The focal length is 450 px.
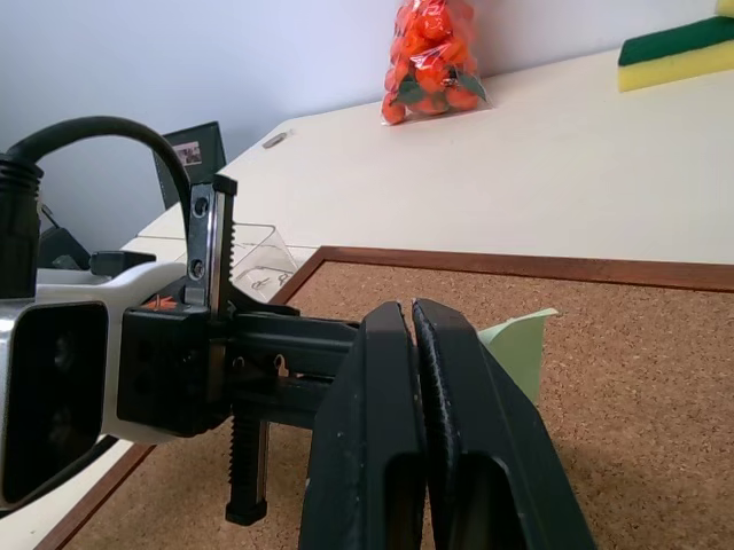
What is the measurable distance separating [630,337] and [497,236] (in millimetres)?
135

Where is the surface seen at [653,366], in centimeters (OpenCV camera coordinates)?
(12.7, 4.0, 19.3)

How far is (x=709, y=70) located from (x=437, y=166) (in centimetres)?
24.9

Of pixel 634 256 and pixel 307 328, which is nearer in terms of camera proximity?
pixel 307 328

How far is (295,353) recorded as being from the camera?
0.14m

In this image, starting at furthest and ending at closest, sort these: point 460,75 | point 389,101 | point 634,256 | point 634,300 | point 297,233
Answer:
point 389,101
point 460,75
point 297,233
point 634,256
point 634,300

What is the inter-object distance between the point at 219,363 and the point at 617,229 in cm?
25.8

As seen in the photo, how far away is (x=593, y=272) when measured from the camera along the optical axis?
0.25 m

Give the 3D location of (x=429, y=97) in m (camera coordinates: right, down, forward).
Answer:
(0.087, -0.223, 0.569)

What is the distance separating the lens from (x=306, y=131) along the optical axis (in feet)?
2.65

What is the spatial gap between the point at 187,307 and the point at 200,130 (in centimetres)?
96.0

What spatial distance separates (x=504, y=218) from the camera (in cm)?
34.3

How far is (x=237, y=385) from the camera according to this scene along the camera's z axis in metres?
0.14

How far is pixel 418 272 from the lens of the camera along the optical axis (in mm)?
320

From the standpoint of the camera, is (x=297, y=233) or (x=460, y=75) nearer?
(x=297, y=233)

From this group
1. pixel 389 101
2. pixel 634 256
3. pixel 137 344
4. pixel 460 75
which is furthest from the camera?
pixel 389 101

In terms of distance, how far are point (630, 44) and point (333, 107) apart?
0.52 meters

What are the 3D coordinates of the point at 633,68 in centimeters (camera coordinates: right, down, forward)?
(25.6, -19.3, 41.7)

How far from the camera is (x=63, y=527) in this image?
0.891 feet

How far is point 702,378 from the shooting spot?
0.18 m

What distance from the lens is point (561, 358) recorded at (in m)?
0.22

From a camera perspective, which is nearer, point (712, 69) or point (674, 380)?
point (674, 380)

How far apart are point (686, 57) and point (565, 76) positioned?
0.14m
